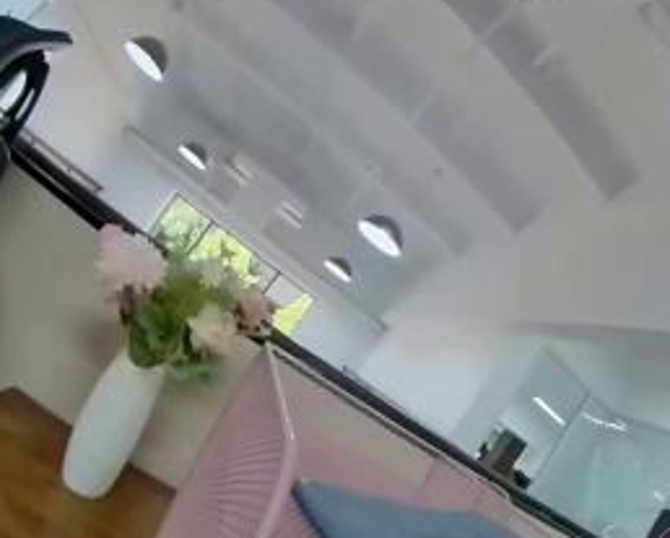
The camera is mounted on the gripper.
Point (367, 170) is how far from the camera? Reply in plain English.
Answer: Maybe 17.8 ft.
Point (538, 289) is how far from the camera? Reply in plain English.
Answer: Maybe 9.9 ft.
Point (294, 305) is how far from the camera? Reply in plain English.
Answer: Maybe 21.4 ft.
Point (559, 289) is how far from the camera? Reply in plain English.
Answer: Maybe 9.0 ft.
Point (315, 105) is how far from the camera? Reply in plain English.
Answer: Maybe 17.0 ft.
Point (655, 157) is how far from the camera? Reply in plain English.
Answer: Maybe 8.2 ft.
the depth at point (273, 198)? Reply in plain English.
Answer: 21.1 ft or so.
